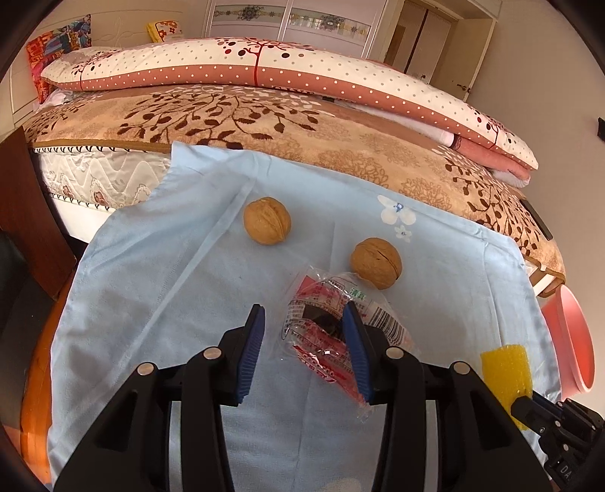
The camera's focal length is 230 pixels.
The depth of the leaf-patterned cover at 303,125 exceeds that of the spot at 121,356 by 23.0 centimeters.
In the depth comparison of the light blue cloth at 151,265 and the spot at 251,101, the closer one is the light blue cloth at 151,265.
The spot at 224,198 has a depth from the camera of 17.7 centimeters.
